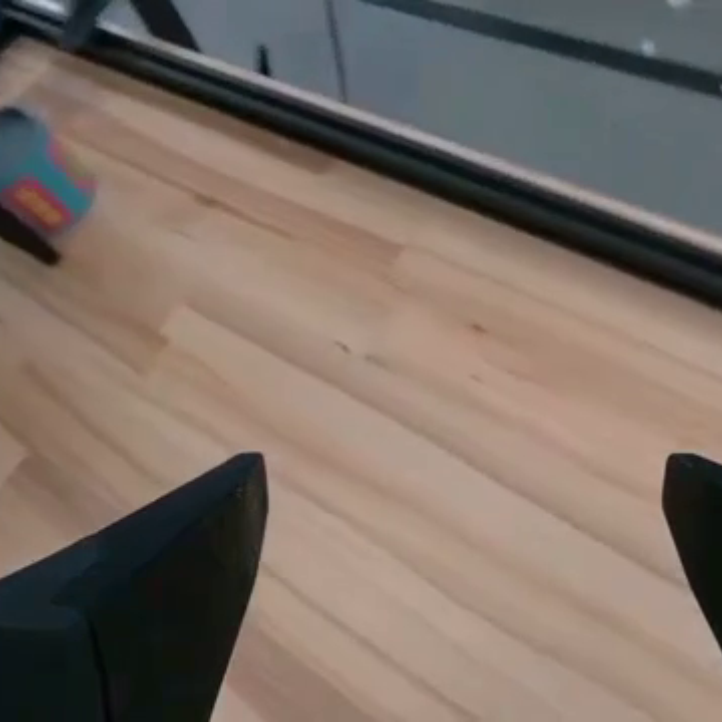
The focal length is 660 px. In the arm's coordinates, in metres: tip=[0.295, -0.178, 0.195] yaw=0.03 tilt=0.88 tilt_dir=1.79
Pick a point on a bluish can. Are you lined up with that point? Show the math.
Bluish can: at (11, 157)
Going straight down, the gripper lands at: (542, 625)
Gap right in the picture ≈ -0.293 m
Gap up in the picture ≈ 0.267 m
Picture right, in the arm's axes = (cos(yaw), sin(yaw)) = (cos(0.03), sin(0.03)) = (1.000, 0.030)
Picture up, in the arm's axes = (-sin(yaw), cos(yaw)) = (-0.030, 1.000)
Move = gap right · picture right + gap up · picture up = -0.293 · (1.000, 0.030) + 0.267 · (-0.030, 1.000) = (-0.301, 0.258) m
Goal = tip + move = (0.295, -0.178) + (-0.301, 0.258) = (-0.006, 0.080) m
Length of the move = √((-0.301)² + 0.258²) = 0.396 m
Lined up (within 0.02 m)? 0.396 ≥ 0.02, so no
